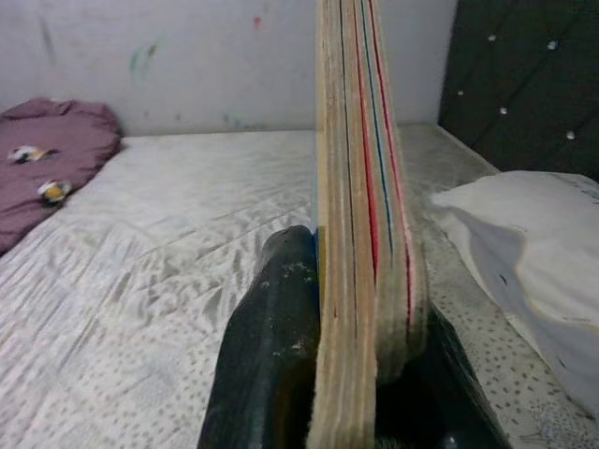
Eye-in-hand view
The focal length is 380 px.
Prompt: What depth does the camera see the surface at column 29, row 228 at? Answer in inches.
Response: Roughly 34.6 inches.

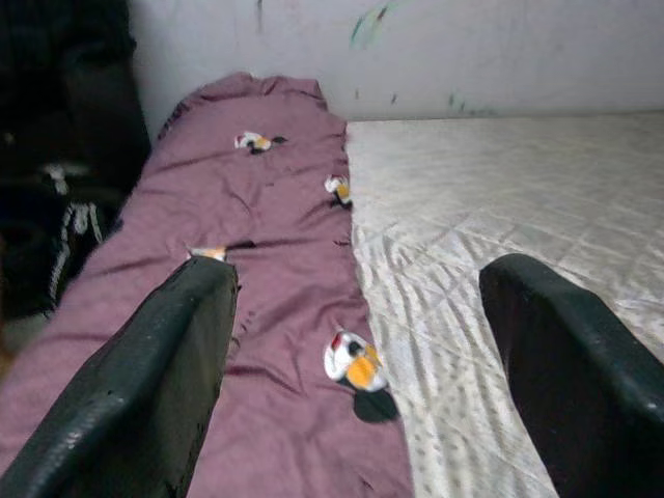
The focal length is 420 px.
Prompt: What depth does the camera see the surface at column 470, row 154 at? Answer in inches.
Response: Roughly 42.5 inches.

